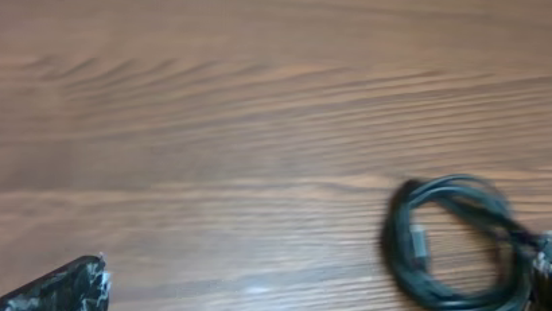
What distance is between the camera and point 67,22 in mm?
389

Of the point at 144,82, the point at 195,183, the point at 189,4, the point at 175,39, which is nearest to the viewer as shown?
the point at 195,183

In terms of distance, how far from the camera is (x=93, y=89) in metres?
0.359

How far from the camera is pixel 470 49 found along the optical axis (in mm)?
474

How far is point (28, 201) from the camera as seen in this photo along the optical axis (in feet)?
1.006

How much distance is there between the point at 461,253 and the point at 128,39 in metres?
0.333

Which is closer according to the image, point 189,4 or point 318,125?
point 318,125

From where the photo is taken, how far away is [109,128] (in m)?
0.344

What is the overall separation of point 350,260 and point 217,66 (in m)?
0.202

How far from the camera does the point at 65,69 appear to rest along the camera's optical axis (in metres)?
0.364

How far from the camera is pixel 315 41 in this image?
43.2 centimetres

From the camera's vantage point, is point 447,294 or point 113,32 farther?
point 113,32

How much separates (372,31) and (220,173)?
237 millimetres

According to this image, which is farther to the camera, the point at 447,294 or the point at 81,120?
the point at 81,120

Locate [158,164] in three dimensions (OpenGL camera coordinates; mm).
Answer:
(-86, -6, -335)

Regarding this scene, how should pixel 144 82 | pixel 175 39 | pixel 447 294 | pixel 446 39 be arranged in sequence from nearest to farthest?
pixel 447 294 < pixel 144 82 < pixel 175 39 < pixel 446 39

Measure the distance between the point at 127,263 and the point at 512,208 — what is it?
31.4cm

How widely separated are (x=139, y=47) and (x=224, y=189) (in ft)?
0.501

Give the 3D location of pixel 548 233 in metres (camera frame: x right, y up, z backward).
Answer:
(0.240, -0.069, -0.364)

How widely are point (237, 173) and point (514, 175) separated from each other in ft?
0.844

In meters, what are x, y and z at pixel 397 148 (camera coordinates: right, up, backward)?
(0.109, 0.006, -0.382)

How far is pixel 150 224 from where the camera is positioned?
0.312 metres

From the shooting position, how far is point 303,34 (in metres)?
0.435
